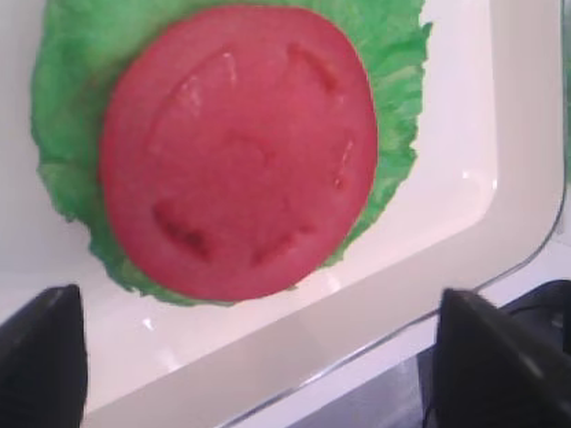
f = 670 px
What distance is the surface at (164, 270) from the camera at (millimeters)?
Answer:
About 172 mm
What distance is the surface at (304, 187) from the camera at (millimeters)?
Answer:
About 183 mm
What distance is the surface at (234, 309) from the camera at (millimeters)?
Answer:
About 225 mm
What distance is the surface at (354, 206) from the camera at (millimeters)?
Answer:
About 193 mm
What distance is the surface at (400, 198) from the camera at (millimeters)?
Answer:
About 259 mm
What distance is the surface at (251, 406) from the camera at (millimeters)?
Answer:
About 218 mm
